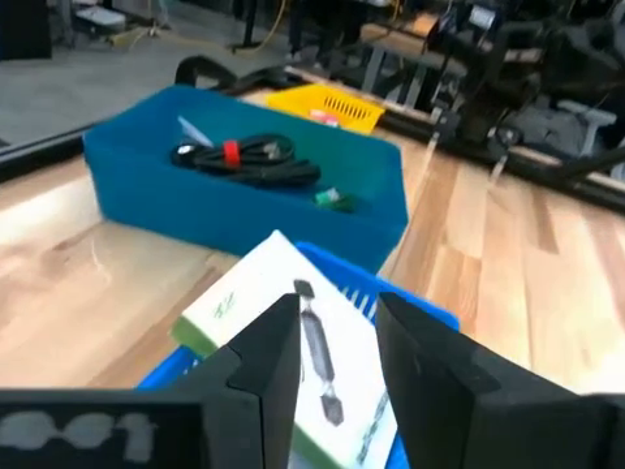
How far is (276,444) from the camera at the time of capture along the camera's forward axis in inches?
2.54

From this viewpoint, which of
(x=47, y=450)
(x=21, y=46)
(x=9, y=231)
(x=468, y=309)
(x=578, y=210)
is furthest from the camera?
(x=21, y=46)

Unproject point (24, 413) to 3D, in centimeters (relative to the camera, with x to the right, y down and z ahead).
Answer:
(-2.4, 1.5, 3.4)

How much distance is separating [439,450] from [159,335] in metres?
0.228

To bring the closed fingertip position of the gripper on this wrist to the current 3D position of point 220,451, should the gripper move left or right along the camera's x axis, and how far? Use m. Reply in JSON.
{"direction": "left", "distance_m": 0.016}

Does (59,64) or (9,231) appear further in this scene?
(59,64)

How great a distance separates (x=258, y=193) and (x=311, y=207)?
4.0 cm

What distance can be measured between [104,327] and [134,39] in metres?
4.657

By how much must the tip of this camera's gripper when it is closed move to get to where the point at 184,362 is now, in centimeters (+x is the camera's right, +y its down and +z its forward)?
(-6.5, 3.7, 7.7)

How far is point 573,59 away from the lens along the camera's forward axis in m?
0.439

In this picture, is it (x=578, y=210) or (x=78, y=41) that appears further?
(x=78, y=41)

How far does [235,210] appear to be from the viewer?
1.046 feet

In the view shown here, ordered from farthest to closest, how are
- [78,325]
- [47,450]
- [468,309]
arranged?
[468,309] > [78,325] > [47,450]

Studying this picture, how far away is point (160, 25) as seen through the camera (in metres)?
4.716

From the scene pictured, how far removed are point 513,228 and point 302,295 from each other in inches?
15.24

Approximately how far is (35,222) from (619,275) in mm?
586

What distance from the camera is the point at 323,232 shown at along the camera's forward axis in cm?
32.1

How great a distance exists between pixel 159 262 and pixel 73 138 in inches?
7.32

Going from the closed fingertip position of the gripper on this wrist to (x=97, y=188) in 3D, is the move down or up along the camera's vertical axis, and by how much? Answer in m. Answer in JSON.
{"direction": "up", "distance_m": 0.057}

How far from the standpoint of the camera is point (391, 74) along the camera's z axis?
2878mm

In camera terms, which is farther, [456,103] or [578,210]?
[456,103]

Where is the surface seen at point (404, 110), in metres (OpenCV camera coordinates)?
(0.186, -0.253, 0.861)

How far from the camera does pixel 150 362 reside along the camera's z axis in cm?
24.6

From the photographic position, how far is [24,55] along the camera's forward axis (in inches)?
120.14

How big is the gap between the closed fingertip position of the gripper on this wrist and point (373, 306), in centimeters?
16.0

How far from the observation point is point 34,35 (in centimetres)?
304.9

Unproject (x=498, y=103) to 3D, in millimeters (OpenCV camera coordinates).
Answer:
(279, -197, 639)
